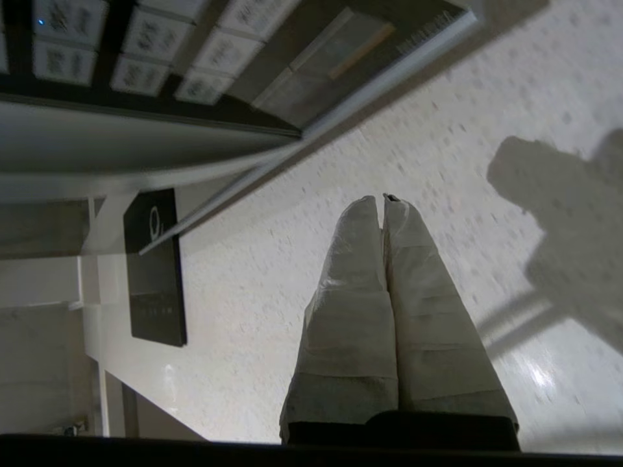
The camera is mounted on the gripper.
the spot at x=0, y=377 observed depth = 1523mm
straight-line distance the spot at x=601, y=176 to the spot at x=0, y=377 = 1906mm
the spot at x=448, y=143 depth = 179mm
the spot at x=601, y=176 distance from lens = 129mm
